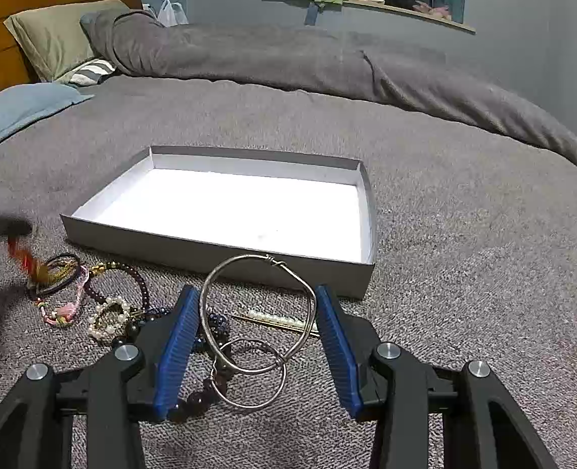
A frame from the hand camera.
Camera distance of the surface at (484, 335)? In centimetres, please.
20.3 cm.
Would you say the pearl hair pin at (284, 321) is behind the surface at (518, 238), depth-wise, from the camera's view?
No.
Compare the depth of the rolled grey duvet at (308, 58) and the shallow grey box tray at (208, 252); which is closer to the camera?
The shallow grey box tray.
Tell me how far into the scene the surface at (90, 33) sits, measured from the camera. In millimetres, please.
860 mm.
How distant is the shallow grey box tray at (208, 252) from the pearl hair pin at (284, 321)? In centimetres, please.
7.7 cm.
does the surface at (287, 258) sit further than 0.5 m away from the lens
No.
